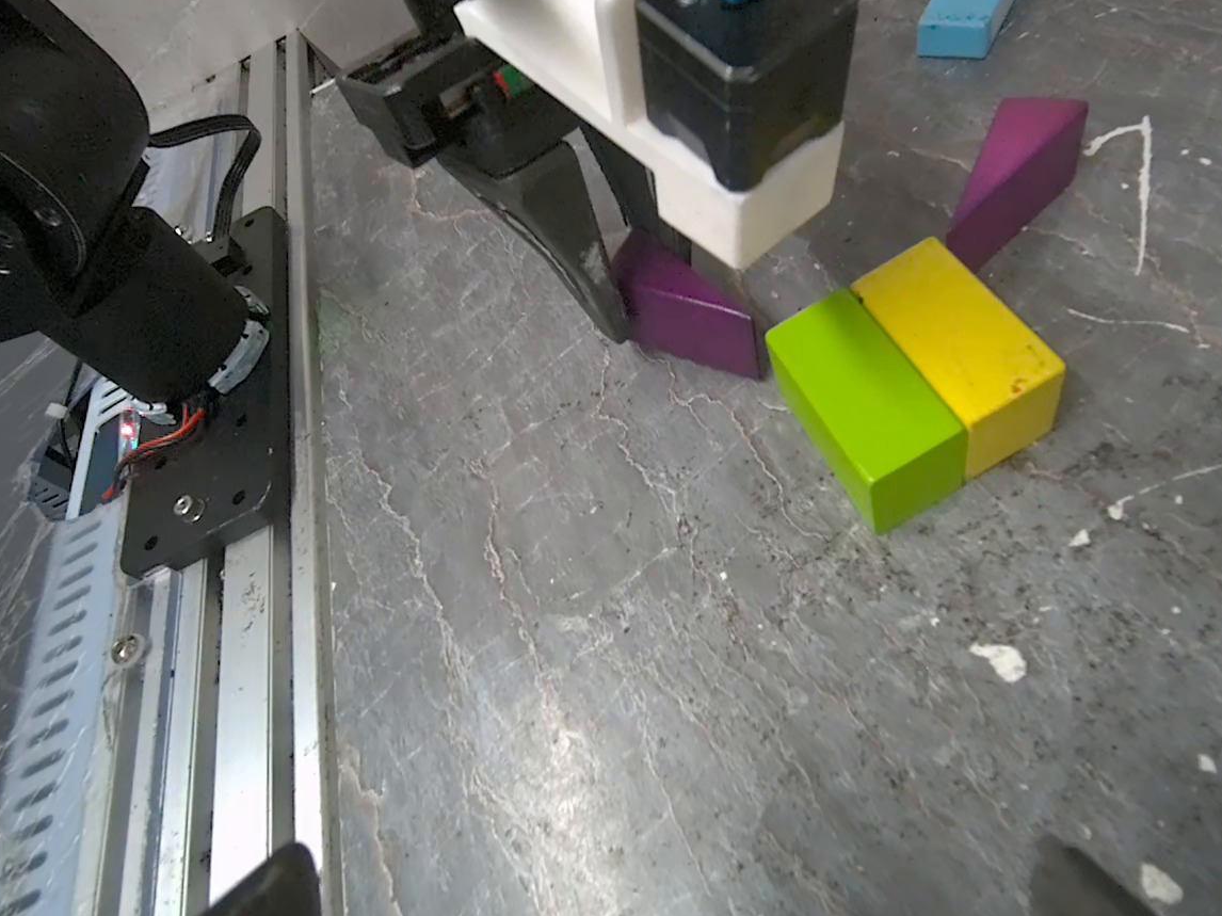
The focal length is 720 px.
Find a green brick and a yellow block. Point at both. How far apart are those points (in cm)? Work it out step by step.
Green brick: at (886, 432), depth ≈ 19.0 cm
Yellow block: at (985, 362), depth ≈ 19.1 cm
Offset across the image ≈ 3.2 cm
Depth offset = 19.1 - 19.0 = 0.1 cm
Straight-line distance = √(offset across the image² + depth offset²) = √(3.2² + 0.1²) = 3.2 cm
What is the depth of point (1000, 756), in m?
0.172
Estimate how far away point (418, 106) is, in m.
0.180
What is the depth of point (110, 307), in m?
0.274
